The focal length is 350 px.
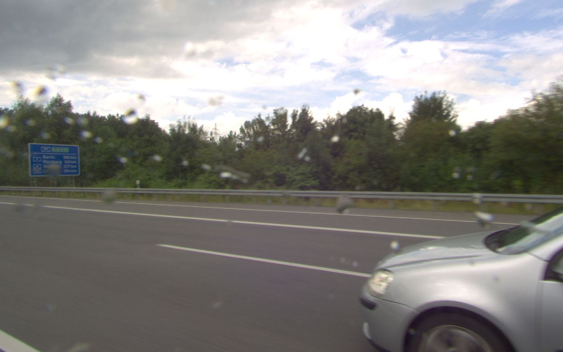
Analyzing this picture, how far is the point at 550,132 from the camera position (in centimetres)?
2162

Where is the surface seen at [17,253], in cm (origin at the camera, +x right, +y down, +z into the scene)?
(-539, 153, 758)

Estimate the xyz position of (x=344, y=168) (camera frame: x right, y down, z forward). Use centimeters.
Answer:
(522, -57, 2865)

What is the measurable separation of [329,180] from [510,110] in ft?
45.8

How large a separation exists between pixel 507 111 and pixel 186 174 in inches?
1235

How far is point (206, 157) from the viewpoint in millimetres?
39071

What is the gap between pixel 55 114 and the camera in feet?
206

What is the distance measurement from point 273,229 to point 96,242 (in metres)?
4.47

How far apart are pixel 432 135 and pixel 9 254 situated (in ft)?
85.7

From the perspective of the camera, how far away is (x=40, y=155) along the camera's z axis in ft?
112

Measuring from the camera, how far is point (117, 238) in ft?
29.8

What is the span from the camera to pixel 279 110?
47884 millimetres

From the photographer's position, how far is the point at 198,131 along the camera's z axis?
41.3 meters

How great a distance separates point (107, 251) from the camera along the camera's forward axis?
765 centimetres

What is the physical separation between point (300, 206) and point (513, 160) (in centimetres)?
1466

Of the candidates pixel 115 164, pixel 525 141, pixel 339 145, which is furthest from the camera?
pixel 115 164

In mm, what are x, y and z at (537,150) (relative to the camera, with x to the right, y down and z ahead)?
(16090, -1523, 21360)

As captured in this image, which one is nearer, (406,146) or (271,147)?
(406,146)

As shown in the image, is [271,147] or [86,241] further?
[271,147]

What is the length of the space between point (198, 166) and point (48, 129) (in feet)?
124

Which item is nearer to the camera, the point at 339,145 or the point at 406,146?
the point at 406,146

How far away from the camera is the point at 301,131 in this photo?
46.3 m

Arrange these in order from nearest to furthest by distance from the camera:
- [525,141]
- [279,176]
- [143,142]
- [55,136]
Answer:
[525,141], [279,176], [143,142], [55,136]
